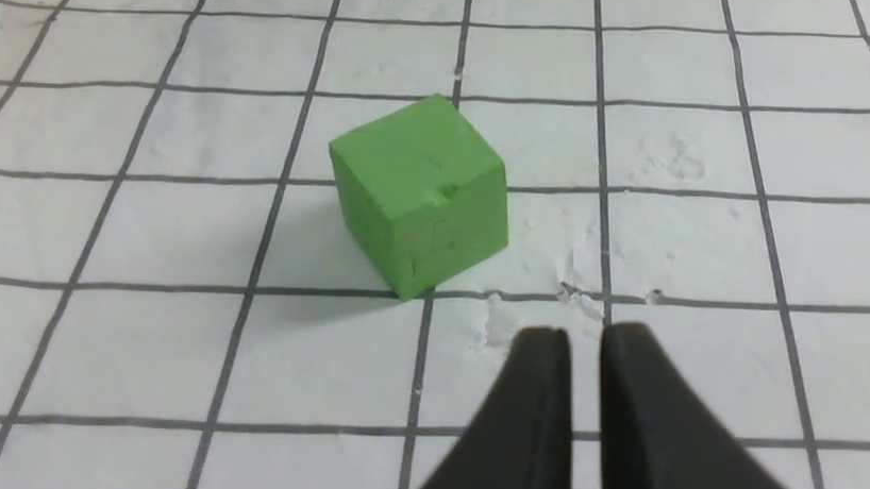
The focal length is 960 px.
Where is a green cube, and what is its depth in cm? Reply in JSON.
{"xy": [420, 180], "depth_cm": 24.4}
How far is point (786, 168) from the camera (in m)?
0.300
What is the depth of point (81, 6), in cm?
35.4
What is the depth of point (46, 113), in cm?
31.3
